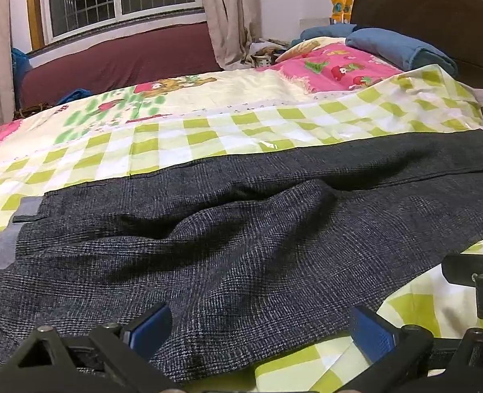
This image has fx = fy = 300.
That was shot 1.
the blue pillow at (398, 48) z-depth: 27.9 inches
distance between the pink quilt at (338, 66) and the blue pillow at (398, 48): 8.0 inches
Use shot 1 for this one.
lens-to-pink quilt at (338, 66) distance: 33.4 inches
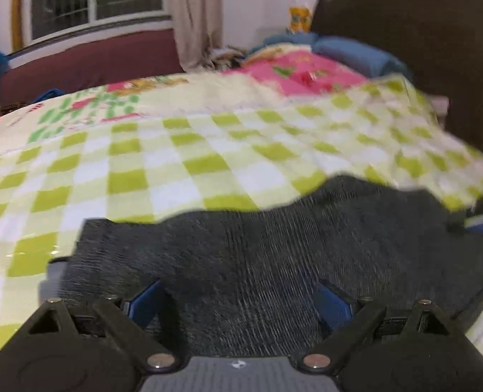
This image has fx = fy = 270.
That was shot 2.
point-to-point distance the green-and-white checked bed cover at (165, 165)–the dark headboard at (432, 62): 38.0 inches
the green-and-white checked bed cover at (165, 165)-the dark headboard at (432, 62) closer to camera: the green-and-white checked bed cover
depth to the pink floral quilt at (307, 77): 30.2 inches
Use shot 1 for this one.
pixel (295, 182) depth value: 12.8 inches
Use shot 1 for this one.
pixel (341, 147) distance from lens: 16.1 inches
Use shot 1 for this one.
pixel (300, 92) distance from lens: 32.1 inches
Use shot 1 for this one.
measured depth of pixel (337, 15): 59.3 inches
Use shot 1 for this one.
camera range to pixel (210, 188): 12.2 inches
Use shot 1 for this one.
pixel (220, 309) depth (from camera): 7.5 inches
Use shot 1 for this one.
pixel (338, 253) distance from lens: 10.1 inches
